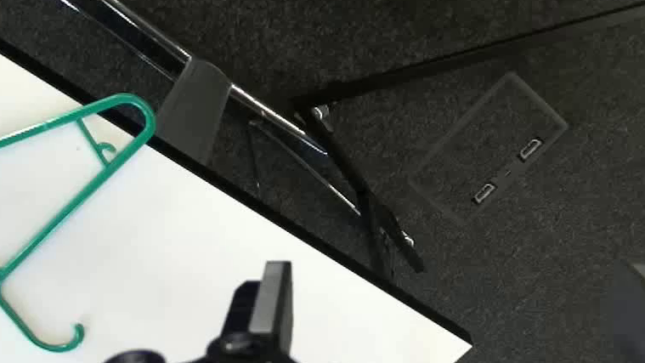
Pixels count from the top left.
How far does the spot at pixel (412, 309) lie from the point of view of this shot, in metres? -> 0.621
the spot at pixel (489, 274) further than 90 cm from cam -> Yes.
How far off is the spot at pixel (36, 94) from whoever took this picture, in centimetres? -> 49.9
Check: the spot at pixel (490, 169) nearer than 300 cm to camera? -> Yes.
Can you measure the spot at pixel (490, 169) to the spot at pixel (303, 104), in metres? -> 0.492
